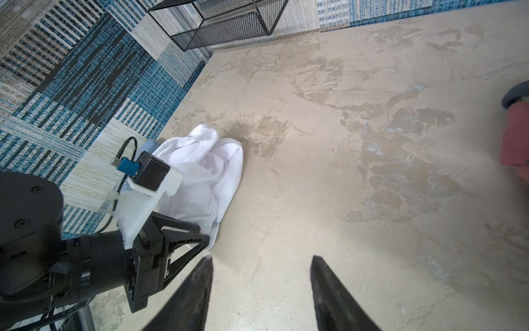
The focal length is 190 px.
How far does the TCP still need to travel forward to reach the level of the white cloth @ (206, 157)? 22.5 centimeters.
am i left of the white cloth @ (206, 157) No.
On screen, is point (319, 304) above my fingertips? No.
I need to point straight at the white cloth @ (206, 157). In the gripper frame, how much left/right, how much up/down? Left: 8.9 centimeters, down: 4.7 centimeters.
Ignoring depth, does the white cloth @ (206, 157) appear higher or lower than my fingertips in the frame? Higher.
